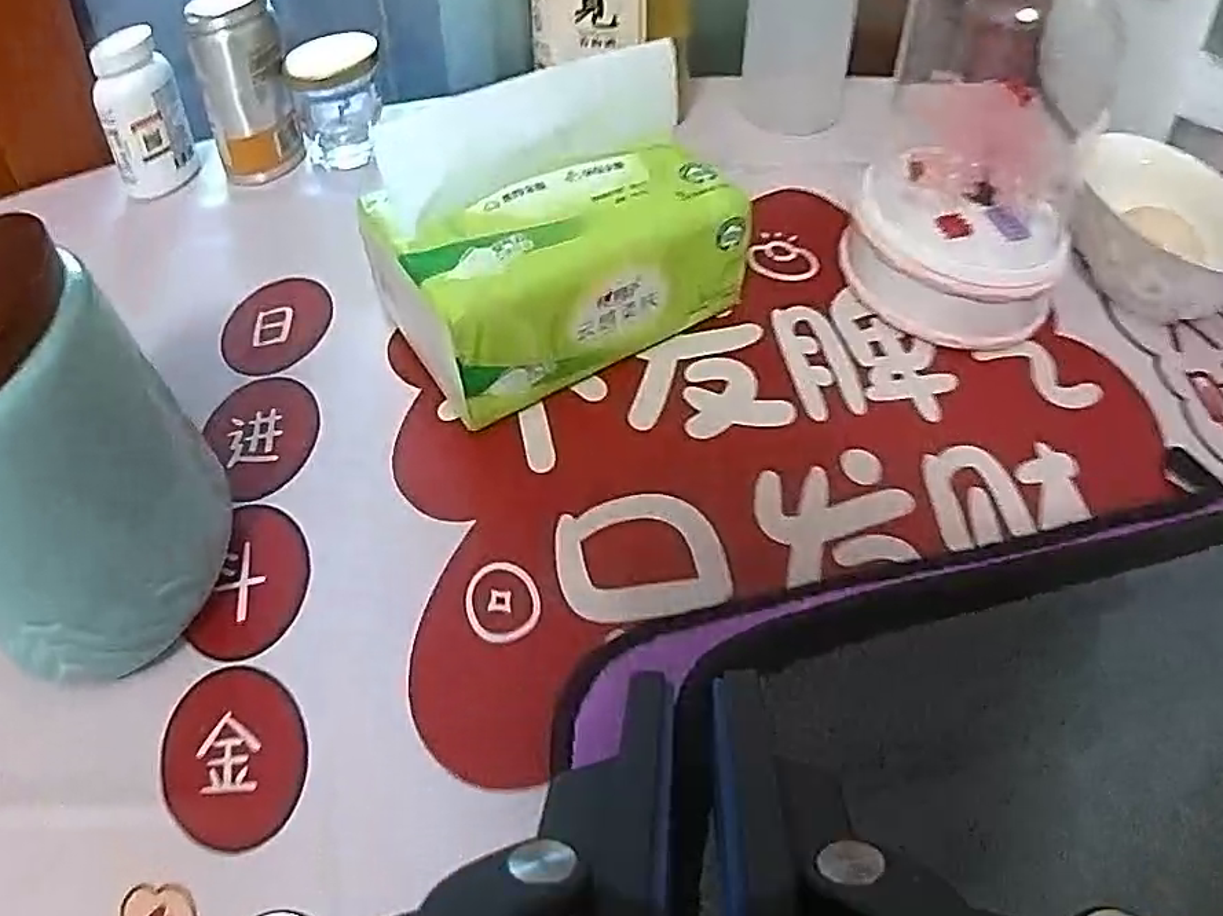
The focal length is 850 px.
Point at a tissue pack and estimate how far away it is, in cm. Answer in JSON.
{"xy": [515, 295], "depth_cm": 28.3}
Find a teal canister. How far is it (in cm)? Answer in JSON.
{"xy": [26, 450], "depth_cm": 17.8}
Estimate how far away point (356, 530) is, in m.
0.294
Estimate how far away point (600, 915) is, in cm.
7.3
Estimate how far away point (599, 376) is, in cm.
34.3
